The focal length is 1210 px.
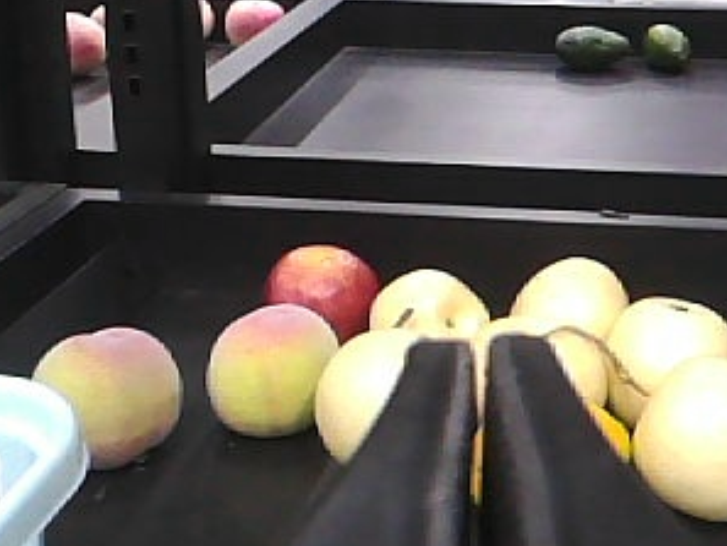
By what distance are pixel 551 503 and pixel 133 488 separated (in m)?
0.624

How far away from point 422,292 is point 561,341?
100 millimetres

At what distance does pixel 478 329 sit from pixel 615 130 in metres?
0.593

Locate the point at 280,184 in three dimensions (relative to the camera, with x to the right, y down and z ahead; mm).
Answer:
(-68, -71, 986)

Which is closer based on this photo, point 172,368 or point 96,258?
point 172,368

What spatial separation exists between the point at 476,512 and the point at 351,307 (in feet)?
2.196

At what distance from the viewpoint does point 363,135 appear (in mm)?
1248

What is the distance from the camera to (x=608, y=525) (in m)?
0.084

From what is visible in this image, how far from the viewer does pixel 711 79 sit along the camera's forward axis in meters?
1.460

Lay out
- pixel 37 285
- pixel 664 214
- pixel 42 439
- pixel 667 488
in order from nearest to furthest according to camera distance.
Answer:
pixel 42 439 < pixel 667 488 < pixel 37 285 < pixel 664 214

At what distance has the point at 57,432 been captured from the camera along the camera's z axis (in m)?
0.435

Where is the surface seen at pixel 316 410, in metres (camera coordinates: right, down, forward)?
(-0.024, 0.072, 0.665)

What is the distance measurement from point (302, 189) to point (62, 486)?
581 mm

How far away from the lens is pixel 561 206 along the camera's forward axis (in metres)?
0.945

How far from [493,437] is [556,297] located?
639mm

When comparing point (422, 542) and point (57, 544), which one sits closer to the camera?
point (422, 542)

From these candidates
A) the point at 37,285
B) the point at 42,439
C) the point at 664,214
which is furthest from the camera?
the point at 664,214

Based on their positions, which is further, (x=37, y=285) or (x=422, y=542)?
(x=37, y=285)

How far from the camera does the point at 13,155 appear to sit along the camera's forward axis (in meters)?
0.976

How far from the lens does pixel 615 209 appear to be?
0.938m

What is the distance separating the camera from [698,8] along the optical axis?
5.050ft

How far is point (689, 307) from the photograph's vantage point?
706 mm

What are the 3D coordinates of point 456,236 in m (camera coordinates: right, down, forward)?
(0.066, -0.026, 0.863)
